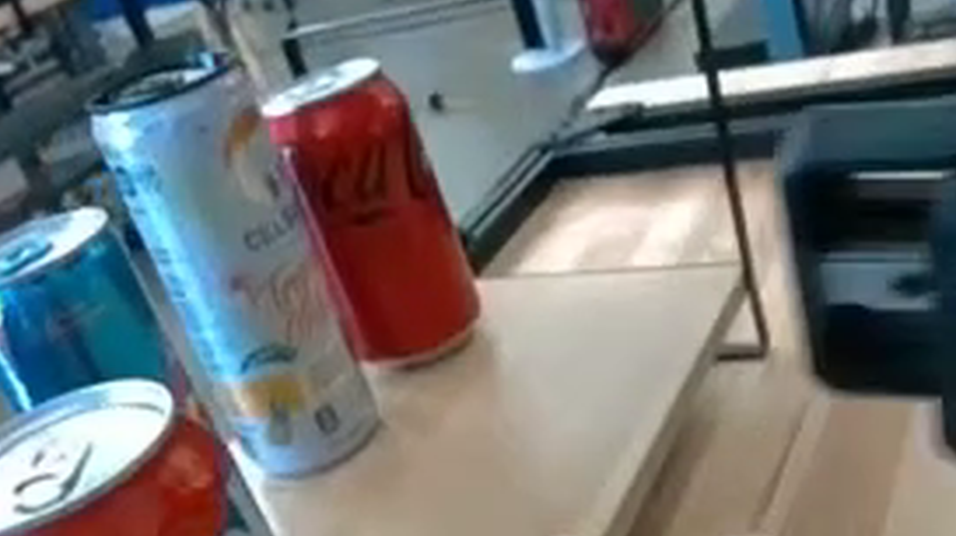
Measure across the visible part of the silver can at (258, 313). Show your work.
Actual size ≈ 15.7 cm
Endpoints: (157, 70), (323, 468)
Apparent size = √((323 − 157)² + (468 − 70)²) = 431 px
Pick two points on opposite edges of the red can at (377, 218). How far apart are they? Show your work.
Actual size ≈ 12.5 cm
Endpoints: (322, 75), (432, 359)
Apparent size = √((432 − 322)² + (359 − 75)²) = 305 px
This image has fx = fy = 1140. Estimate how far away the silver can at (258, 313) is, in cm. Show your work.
Distance from the camera = focal length × actual size ÷ apparent size = 1140 × 15.7 ÷ 431 = 41.5 cm
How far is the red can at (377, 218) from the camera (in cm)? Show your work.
Distance from the camera = focal length × actual size ÷ apparent size = 1140 × 12.5 ÷ 305 = 46.7 cm
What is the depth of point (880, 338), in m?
0.193
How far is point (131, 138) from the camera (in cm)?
38.0
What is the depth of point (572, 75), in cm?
411.7
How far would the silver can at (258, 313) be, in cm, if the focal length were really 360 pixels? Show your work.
Distance from the camera = focal length × actual size ÷ apparent size = 360 × 15.7 ÷ 431 = 13.1 cm
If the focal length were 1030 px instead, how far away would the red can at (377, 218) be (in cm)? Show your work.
Distance from the camera = focal length × actual size ÷ apparent size = 1030 × 12.5 ÷ 305 = 42.2 cm
